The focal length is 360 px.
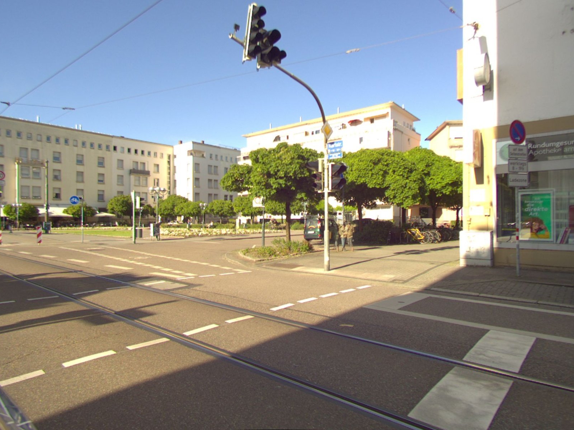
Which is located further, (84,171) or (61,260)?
(84,171)

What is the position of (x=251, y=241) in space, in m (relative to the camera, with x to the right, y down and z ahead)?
(-2.57, 1.85, 25.90)

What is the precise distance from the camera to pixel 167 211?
62.1m

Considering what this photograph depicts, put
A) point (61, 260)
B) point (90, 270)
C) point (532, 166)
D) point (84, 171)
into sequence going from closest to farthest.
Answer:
point (532, 166) < point (90, 270) < point (61, 260) < point (84, 171)

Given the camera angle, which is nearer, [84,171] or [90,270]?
[90,270]

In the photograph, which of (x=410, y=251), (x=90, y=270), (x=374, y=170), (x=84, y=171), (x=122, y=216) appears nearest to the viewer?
(x=90, y=270)

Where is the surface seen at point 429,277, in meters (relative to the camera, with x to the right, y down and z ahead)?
(3.48, 1.49, 8.82)

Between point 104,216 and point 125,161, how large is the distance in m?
13.5

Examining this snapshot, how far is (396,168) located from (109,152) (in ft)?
225

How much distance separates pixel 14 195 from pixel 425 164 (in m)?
66.3

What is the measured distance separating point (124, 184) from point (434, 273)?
76072 millimetres

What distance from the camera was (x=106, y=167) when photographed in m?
71.9

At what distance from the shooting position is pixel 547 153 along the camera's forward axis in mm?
10040

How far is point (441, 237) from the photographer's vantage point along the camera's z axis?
69.6ft

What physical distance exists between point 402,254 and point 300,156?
540cm

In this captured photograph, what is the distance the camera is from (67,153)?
6656 cm

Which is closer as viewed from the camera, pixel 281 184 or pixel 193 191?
pixel 281 184

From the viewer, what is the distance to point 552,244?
376 inches

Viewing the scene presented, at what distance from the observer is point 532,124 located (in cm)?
942

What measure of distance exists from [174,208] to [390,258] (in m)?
52.7

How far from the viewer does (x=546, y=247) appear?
9637 mm

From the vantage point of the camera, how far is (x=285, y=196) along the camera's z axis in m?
16.1

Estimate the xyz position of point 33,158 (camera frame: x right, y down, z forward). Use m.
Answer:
(-45.09, -9.80, 62.58)
